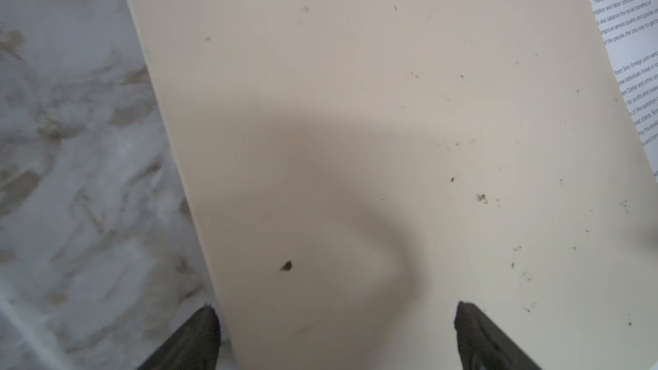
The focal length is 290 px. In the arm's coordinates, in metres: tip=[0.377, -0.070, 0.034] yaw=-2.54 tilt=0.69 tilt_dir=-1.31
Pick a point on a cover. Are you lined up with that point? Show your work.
Cover: pixel (378, 86)
Where the gripper would land if lowered vertically: (324, 312)
Offset right in the image ≈ 0.020 m
Offset up in the image ≈ 0.081 m
Image right, in the arm's axes = (cos(yaw), sin(yaw)) = (cos(-2.54), sin(-2.54)) = (-0.824, -0.566)
Image up, in the arm's axes = (-sin(yaw), cos(yaw)) = (0.566, -0.824)
Move = offset right · image right + offset up · image up = 0.020 · (-0.824, -0.566) + 0.081 · (0.566, -0.824) = (0.029, -0.078) m
Goal = tip + move = (0.377, -0.070) + (0.029, -0.078) = (0.406, -0.148) m
Length of the move = √(0.029² + (-0.078)²) = 0.083 m
Lined up (within 0.02 m)? 0.083 ≥ 0.02, so no
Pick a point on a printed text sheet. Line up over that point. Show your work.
Printed text sheet: pixel (632, 63)
Where the gripper would land if lowered vertically: (324, 312)
Offset right in the image ≈ 0.203 m
Offset up in the image ≈ 0.121 m
Image right, in the arm's axes = (cos(yaw), sin(yaw)) = (cos(-2.54), sin(-2.54)) = (-0.824, -0.566)
Image up, in the arm's axes = (-sin(yaw), cos(yaw)) = (0.566, -0.824)
Move = offset right · image right + offset up · image up = 0.203 · (-0.824, -0.566) + 0.121 · (0.566, -0.824) = (-0.099, -0.215) m
Goal = tip + move = (0.377, -0.070) + (-0.099, -0.215) = (0.278, -0.285) m
Length of the move = √((-0.099)² + (-0.215)²) = 0.237 m
Already lined up (within 0.02 m)? 0.237 ≥ 0.02, so no
